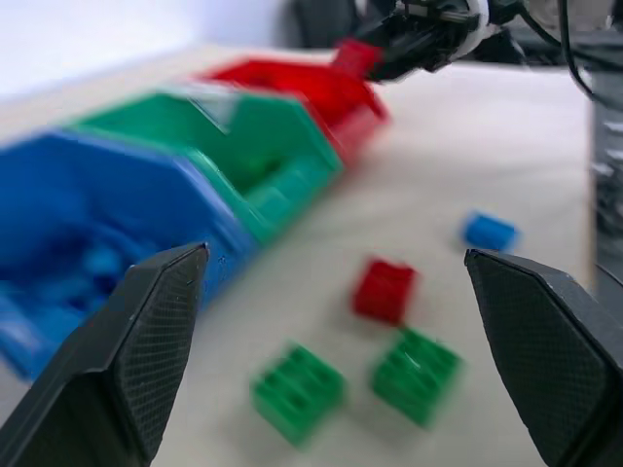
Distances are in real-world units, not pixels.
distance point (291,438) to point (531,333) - 129 mm
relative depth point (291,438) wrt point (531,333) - 95 mm
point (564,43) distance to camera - 304 mm
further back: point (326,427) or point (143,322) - Point (326,427)
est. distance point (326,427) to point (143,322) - 140 mm
